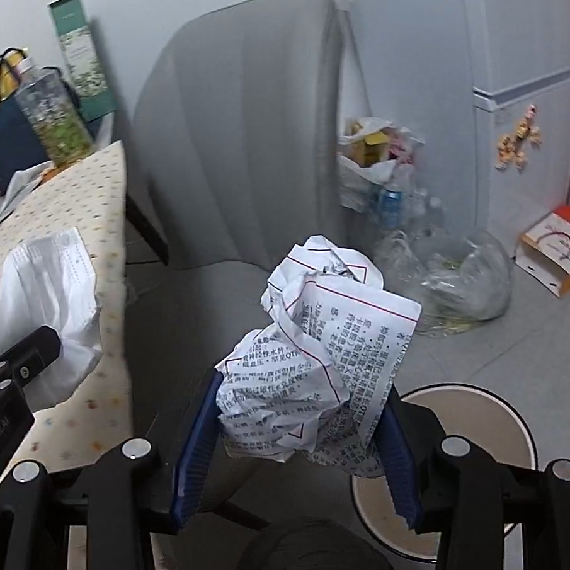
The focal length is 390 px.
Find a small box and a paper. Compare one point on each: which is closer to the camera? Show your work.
Small box: pixel (564, 245), depth ≈ 94.8 cm
Paper: pixel (308, 381), depth ≈ 9.6 cm
Depths: 9.6 < 94.8
Closer: paper
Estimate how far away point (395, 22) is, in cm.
81.6
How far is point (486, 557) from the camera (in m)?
0.04
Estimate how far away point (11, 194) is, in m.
0.61
